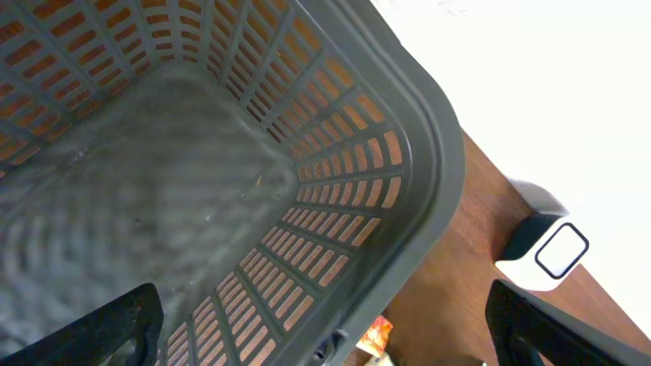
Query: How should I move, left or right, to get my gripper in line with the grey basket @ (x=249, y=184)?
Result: Left.
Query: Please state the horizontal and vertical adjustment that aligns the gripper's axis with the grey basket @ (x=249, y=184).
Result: Left: 9.8 cm; down: 11.4 cm.
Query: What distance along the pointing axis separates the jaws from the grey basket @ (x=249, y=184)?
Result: About 30.8 cm.
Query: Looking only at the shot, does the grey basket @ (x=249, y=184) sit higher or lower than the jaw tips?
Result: Higher.
